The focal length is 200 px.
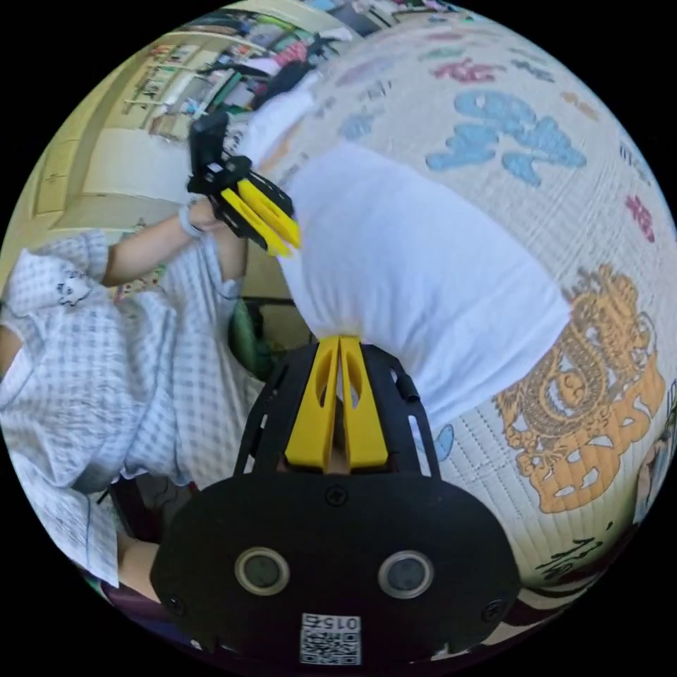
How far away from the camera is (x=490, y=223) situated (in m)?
0.091

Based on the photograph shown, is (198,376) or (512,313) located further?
(198,376)

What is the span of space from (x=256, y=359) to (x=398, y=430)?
13.33 inches

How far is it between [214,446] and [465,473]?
0.283 meters

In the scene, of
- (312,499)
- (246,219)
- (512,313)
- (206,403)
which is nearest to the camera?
(312,499)

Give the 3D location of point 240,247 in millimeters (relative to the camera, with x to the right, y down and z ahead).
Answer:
(-199, -201, 360)

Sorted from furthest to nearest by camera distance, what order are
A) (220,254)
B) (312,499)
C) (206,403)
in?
(220,254) → (206,403) → (312,499)

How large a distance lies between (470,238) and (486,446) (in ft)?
0.487

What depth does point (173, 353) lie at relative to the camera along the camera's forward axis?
258 millimetres

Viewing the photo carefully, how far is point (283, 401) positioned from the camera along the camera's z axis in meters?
0.078

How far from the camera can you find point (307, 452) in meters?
0.061

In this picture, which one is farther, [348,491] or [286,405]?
[286,405]

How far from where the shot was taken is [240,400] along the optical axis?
0.850ft

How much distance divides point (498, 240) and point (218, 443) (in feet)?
1.142

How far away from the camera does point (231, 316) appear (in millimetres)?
373

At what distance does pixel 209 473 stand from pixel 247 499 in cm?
25.5

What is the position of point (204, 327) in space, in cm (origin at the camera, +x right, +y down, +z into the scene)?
(-22.1, -2.8, 29.2)

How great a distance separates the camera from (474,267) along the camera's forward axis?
0.102m

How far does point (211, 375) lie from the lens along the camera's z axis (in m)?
0.257

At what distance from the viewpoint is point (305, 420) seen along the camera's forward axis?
0.071 metres

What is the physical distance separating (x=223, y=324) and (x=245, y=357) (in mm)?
75

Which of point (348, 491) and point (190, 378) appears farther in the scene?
point (190, 378)

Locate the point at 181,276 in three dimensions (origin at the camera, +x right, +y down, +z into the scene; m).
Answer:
(-0.295, -0.128, 0.299)
